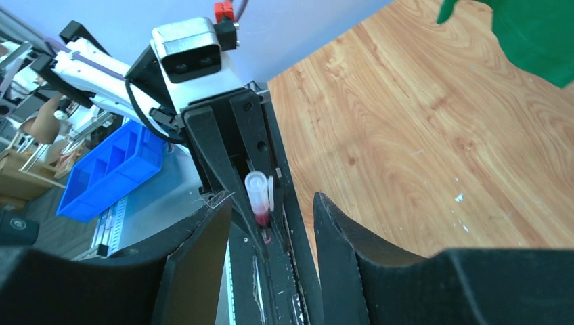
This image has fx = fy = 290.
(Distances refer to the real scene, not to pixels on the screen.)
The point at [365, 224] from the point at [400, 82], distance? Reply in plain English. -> The distance from the point at [365, 224] to the point at [400, 82] is 27 cm.
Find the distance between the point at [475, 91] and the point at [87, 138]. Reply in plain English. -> The 3D distance between the point at [475, 91] and the point at [87, 138] comes to 155 cm.
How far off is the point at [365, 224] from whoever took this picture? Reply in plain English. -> Along the camera's viewing axis, the point at [365, 224] is 44 cm out.
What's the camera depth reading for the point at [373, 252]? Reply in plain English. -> From the viewpoint of this photo, the point at [373, 252] is 7 cm away.
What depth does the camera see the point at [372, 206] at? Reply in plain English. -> The point at [372, 206] appears at a camera distance of 44 cm.
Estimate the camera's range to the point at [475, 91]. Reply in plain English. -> Relative to the camera, the point at [475, 91] sits at a depth of 45 cm.
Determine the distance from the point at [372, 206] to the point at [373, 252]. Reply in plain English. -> The segment joining the point at [372, 206] and the point at [373, 252] has a length of 39 cm.
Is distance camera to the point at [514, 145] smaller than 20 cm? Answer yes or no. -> no
